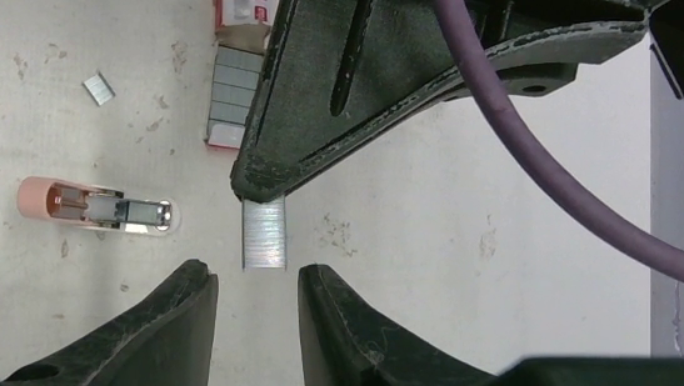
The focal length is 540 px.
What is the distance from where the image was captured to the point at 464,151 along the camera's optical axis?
47.2cm

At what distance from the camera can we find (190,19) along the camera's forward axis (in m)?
0.364

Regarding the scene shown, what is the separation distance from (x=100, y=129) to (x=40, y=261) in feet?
0.299

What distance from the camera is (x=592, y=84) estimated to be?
551 mm

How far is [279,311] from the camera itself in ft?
1.262

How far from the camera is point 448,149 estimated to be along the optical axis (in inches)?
18.29

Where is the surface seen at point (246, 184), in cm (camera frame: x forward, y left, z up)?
(15.4, 2.7, 0.3)

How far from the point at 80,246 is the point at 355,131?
23.9 centimetres

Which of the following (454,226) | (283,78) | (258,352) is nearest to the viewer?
(283,78)

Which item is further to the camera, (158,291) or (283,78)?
(283,78)

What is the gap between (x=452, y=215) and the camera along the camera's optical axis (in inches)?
18.24

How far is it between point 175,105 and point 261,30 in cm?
7.9

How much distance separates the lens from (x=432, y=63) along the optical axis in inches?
6.42

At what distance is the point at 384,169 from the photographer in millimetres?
434

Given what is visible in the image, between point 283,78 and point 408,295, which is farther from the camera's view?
point 408,295

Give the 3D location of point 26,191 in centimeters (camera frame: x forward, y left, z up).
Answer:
(25.0, 15.6, 0.1)

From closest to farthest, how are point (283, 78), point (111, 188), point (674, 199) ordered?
point (283, 78)
point (111, 188)
point (674, 199)

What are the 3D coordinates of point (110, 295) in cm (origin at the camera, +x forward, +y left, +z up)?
(32.9, 14.8, -6.5)

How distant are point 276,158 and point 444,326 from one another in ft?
1.108

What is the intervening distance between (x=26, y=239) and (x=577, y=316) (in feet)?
1.538

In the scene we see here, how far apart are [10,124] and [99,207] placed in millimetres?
76

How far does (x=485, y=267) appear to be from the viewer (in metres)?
0.478

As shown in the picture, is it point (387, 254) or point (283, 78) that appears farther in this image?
point (387, 254)
